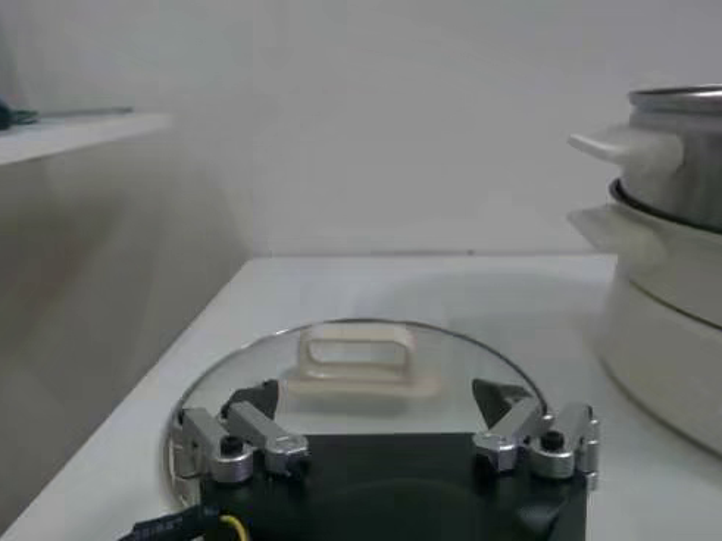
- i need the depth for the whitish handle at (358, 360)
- 35.4 cm
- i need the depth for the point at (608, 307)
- 40.1 cm
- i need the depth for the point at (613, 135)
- 32.4 cm
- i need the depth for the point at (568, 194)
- 66.1 cm
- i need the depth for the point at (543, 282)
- 59.6 cm
